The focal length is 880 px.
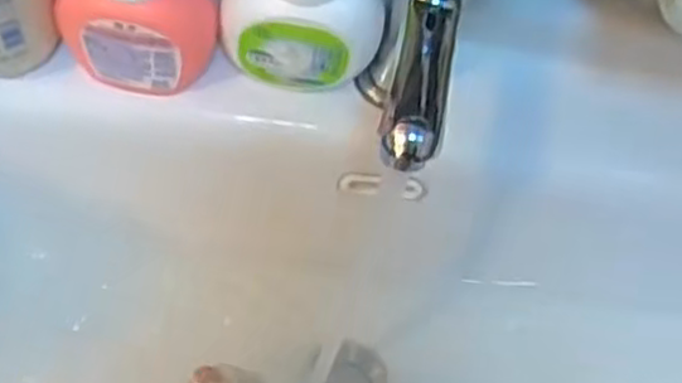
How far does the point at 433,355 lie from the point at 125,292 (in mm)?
224

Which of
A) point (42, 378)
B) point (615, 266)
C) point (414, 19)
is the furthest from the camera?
point (615, 266)

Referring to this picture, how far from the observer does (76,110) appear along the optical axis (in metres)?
0.58

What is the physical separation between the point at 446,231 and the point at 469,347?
0.285ft

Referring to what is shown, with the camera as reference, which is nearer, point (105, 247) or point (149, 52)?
point (149, 52)

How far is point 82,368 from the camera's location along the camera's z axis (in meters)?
0.59

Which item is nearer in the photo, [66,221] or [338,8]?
[338,8]

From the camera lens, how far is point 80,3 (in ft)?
1.54

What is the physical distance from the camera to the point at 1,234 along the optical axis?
1.866 feet

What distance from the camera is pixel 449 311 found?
0.64m

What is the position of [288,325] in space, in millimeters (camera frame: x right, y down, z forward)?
(-37, 93, 607)

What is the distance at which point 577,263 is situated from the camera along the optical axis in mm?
641

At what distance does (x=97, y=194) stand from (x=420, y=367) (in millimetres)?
259

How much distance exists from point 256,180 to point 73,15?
0.602 feet

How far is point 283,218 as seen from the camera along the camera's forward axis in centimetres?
60.9

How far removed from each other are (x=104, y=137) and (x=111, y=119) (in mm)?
14

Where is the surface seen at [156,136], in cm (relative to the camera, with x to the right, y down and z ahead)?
(-12.7, -3.8, 59.5)

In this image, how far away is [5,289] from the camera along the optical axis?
1.871 ft

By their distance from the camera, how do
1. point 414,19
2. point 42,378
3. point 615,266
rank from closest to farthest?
1. point 414,19
2. point 42,378
3. point 615,266

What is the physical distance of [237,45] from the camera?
1.641 feet

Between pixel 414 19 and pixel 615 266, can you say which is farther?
pixel 615 266

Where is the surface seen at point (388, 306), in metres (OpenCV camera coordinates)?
(0.033, 0.083, 0.638)

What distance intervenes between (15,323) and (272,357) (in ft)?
0.58
